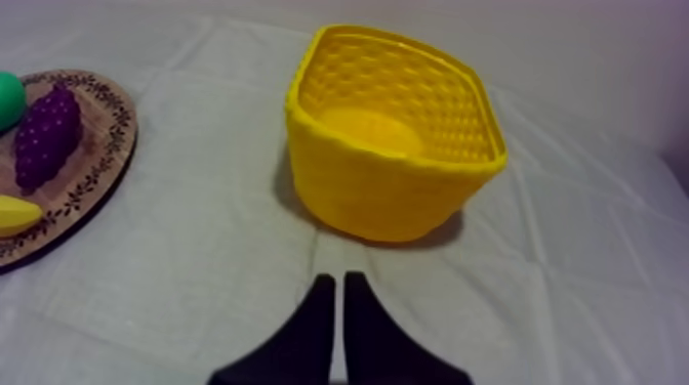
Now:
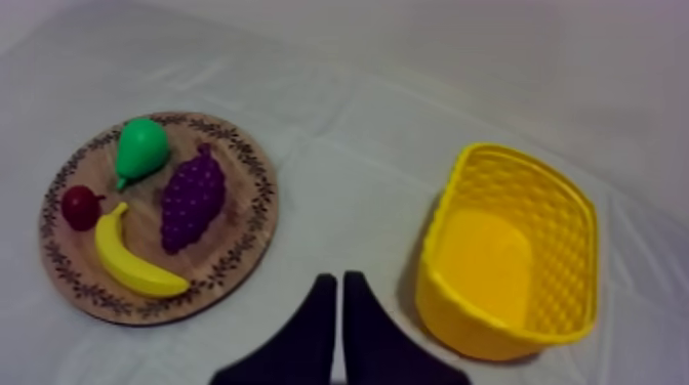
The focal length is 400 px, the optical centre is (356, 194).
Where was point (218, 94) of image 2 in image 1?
[76, 55]
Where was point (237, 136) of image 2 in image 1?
[94, 80]
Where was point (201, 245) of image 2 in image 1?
[58, 179]
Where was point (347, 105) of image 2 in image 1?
[203, 44]
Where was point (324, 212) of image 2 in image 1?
[185, 129]
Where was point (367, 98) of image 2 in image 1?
[223, 37]
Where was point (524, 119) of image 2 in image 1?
hidden
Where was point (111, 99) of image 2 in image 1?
out of view
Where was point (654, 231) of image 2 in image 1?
[549, 120]
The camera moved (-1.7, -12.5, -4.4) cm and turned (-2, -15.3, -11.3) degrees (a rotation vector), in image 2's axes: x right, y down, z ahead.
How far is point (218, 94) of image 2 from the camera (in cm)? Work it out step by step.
Match in image 1: (76, 55)
Lens distortion: too large to triangulate
Depth ≈ 55.2 cm
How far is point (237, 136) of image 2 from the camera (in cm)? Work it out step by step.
Match in image 1: (94, 80)
Lens distortion: too large to triangulate
Depth ≈ 49.4 cm
